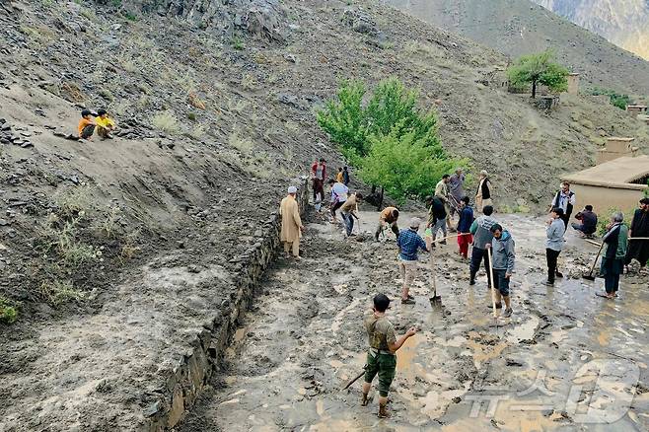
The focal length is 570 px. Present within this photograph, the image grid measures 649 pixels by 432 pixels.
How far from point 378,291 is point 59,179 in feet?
17.8

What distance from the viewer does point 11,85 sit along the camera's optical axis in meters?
12.0

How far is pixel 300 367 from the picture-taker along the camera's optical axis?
6934 mm

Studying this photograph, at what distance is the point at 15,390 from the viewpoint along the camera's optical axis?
4902 mm

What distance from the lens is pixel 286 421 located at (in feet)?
19.0

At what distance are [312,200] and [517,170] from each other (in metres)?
15.6

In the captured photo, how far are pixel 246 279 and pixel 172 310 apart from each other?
198cm

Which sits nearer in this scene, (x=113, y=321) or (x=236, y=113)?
(x=113, y=321)

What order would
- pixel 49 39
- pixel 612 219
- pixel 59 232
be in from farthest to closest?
1. pixel 49 39
2. pixel 612 219
3. pixel 59 232

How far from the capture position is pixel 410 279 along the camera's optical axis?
349 inches

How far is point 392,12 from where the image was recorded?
48781 millimetres

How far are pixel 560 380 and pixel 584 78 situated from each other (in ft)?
229

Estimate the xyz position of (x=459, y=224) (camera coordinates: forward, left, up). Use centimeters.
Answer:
(1134, -270, -17)

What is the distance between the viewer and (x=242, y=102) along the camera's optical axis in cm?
2334

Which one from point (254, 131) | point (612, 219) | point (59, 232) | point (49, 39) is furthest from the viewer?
point (254, 131)

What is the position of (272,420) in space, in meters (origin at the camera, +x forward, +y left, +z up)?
(5.78, 0.53, -2.09)

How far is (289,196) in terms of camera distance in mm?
10711

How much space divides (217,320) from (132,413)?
226cm

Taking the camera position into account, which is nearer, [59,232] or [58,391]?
[58,391]

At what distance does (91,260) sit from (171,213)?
2961 millimetres

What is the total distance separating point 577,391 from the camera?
6.31m

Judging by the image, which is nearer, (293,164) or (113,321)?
(113,321)

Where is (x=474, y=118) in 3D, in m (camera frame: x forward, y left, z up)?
(32.16, -8.55, 5.52)
